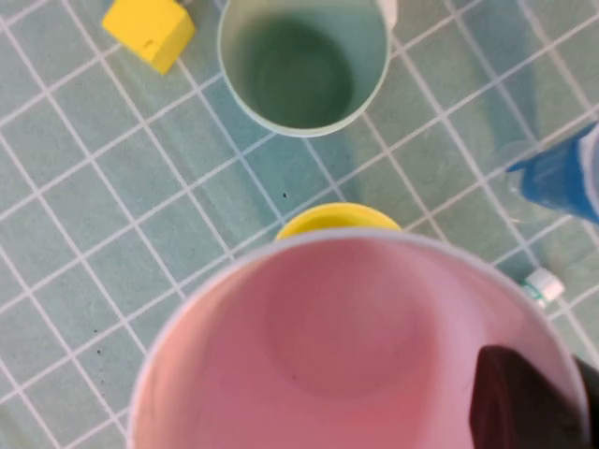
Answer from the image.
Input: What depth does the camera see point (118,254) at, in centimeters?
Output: ~38.5 centimeters
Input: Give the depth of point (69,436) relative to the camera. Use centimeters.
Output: ~38.9 centimeters
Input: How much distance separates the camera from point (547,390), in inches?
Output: ~3.7 inches
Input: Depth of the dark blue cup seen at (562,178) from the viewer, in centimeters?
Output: ~28.0 centimeters
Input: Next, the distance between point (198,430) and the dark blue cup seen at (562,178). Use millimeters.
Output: ~223 millimeters
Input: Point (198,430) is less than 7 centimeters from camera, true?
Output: no
